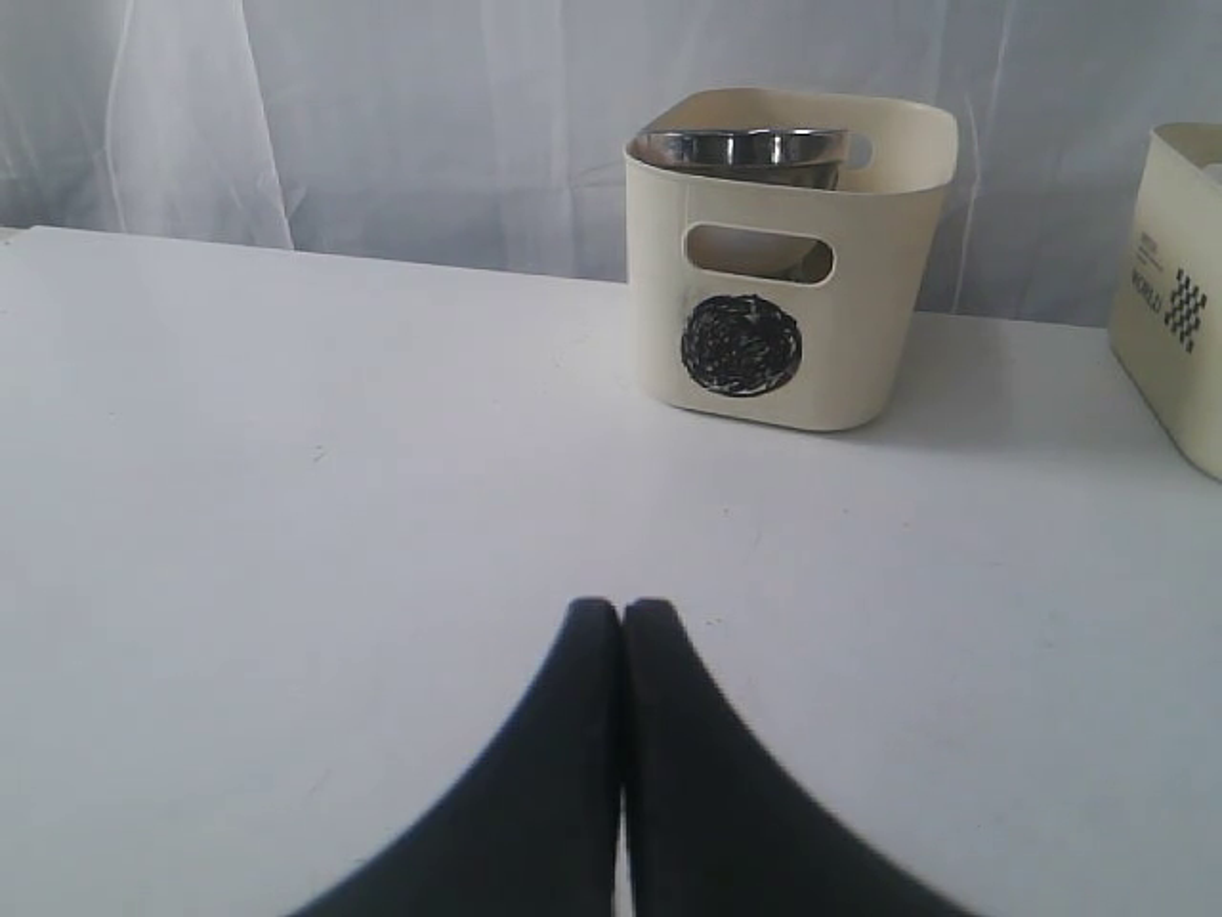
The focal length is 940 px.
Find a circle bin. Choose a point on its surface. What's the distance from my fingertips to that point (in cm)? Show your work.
Where the fingertips would meet: at (620, 666), depth: about 12.0 cm
Circle bin: at (787, 287), depth: about 55.0 cm
Forward = object depth - fingertip depth = 55.0 - 12.0 = 43.0 cm
Right of the fingertips: about 10.4 cm
Down from the fingertips: about -10.7 cm
Straight-line distance = sqrt(forward^2 + right^2 + down^2) = sqrt(43.0^2 + 10.4^2 + (-10.7)^2) = 45.5 cm
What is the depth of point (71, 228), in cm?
93.6
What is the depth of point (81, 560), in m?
0.46
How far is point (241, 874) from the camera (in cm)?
30.7
